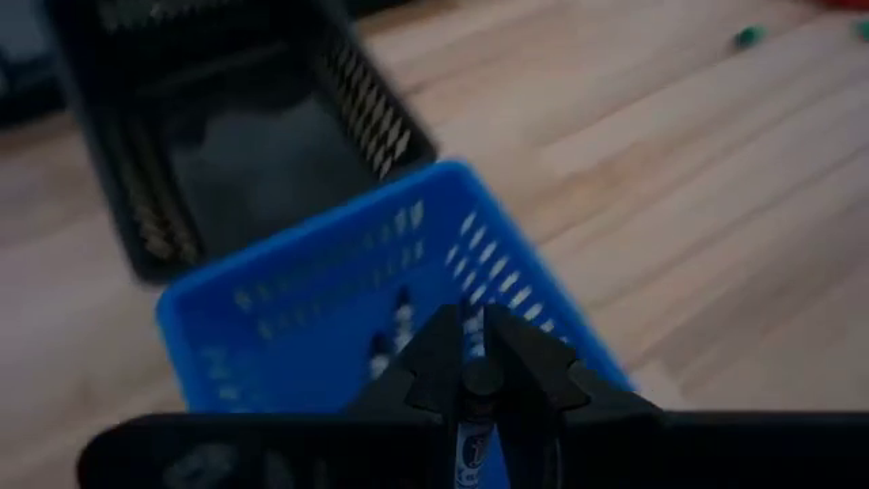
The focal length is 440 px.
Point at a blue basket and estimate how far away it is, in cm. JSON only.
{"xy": [273, 317], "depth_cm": 17.2}
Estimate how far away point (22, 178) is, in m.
0.20
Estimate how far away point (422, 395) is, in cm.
6.2
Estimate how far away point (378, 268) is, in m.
0.19
